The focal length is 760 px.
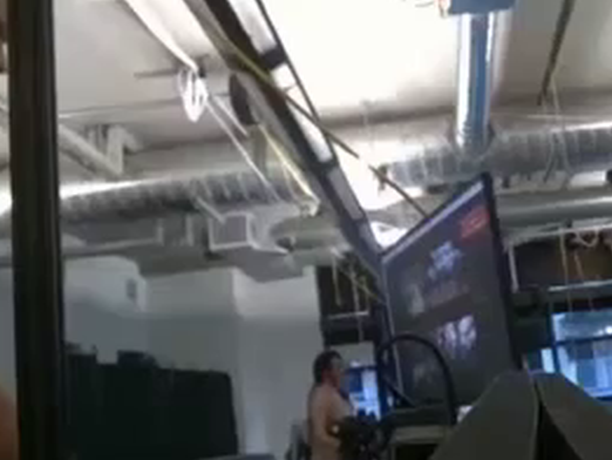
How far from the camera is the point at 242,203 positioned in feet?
14.87

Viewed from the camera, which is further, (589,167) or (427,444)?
(589,167)

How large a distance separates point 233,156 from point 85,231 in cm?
107.1

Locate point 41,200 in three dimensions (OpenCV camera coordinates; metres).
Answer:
(-0.239, -0.026, 0.774)

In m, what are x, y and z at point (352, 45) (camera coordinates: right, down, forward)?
(0.217, -0.805, 3.421)

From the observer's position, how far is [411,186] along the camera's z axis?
4.07 meters

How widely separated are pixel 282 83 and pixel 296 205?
2.04m

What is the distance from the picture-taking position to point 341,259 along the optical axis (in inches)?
192.06

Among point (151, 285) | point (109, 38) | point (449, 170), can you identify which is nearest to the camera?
point (109, 38)

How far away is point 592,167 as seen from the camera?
4100 millimetres

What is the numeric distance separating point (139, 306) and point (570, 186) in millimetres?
2731

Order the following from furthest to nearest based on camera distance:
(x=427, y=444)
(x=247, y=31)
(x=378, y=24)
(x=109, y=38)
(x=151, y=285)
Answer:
(x=151, y=285), (x=109, y=38), (x=378, y=24), (x=247, y=31), (x=427, y=444)

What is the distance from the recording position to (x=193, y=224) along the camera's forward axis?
4.97 meters

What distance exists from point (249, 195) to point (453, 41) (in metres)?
1.54

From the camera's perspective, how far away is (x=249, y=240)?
4.95 metres

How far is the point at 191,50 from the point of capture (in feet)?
11.66

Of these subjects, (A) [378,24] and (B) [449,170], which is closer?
(A) [378,24]

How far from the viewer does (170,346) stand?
15.671 ft

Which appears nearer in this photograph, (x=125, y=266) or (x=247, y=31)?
(x=247, y=31)

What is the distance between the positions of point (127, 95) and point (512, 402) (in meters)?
3.96

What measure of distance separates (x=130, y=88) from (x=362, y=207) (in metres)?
1.30

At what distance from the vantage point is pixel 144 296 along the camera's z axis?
486.6cm

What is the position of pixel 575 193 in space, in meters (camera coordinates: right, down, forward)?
(1.678, -0.234, 4.574)
